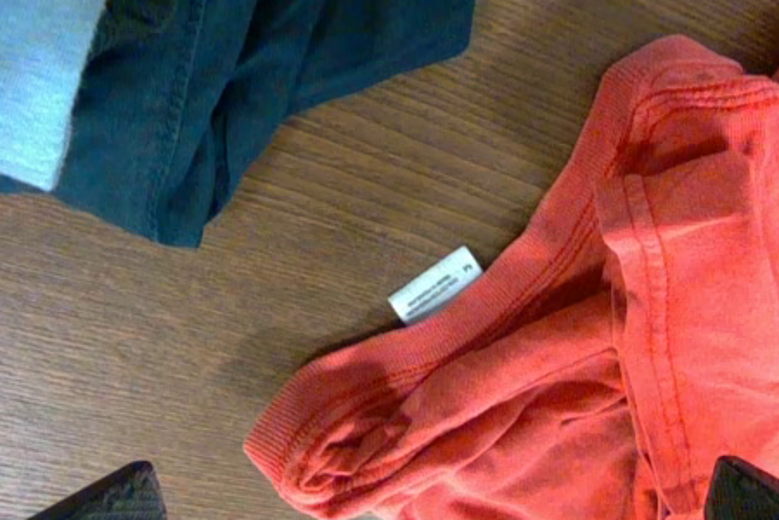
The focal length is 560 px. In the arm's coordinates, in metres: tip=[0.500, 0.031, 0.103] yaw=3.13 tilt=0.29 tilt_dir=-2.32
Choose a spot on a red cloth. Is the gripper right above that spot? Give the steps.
Red cloth: pixel (733, 304)
Going straight down, the gripper lands at: (378, 312)
Error right in the picture ≈ 0.104 m
Error up in the picture ≈ 0.011 m
Picture right, in the arm's axes = (cos(yaw), sin(yaw)) = (cos(3.13), sin(3.13)) = (-1.000, 0.012)
Picture up, in the arm's axes = (-sin(yaw), cos(yaw)) = (-0.012, -1.000)
Move = error right · picture right + error up · picture up = 0.104 · (-1.000, 0.012) + 0.011 · (-0.012, -1.000) = (-0.104, -0.010) m
Target = tip + move = (0.500, 0.031) + (-0.104, -0.010) = (0.396, 0.021) m
Length of the move = √((-0.104)² + (-0.010)²) = 0.104 m
Lined up (within 0.02 m)? 0.104 ≥ 0.02, so no
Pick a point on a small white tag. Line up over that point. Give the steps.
Small white tag: pixel (440, 283)
Going straight down, the gripper lands at: (378, 312)
Error right in the picture ≈ 0.022 m
Error up in the picture ≈ 0.009 m
Picture right, in the arm's axes = (cos(yaw), sin(yaw)) = (cos(3.13), sin(3.13)) = (-1.000, 0.012)
Picture up, in the arm's axes = (-sin(yaw), cos(yaw)) = (-0.012, -1.000)
Move = error right · picture right + error up · picture up = 0.022 · (-1.000, 0.012) + 0.009 · (-0.012, -1.000) = (-0.022, -0.009) m
Target = tip + move = (0.500, 0.031) + (-0.022, -0.009) = (0.478, 0.022) m
Length of the move = √((-0.022)² + (-0.009)²) = 0.024 m
Lined up before the move (within 0.02 m)? 0.024 ≥ 0.02, so no
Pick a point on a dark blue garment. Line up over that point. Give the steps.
Dark blue garment: pixel (224, 52)
Going straight down, the gripper lands at: (378, 312)
Error right in the picture ≈ -0.040 m
Error up in the picture ≈ 0.079 m
Picture right, in the arm's axes = (cos(yaw), sin(yaw)) = (cos(3.13), sin(3.13)) = (-1.000, 0.012)
Picture up, in the arm's axes = (-sin(yaw), cos(yaw)) = (-0.012, -1.000)
Move = error right · picture right + error up · picture up = -0.040 · (-1.000, 0.012) + 0.079 · (-0.012, -1.000) = (0.039, -0.079) m
Target = tip + move = (0.500, 0.031) + (0.039, -0.079) = (0.539, -0.048) m
Length of the move = √(0.039² + (-0.079)²) = 0.088 m
Lined up before the move (within 0.02 m)? 0.088 ≥ 0.02, so no
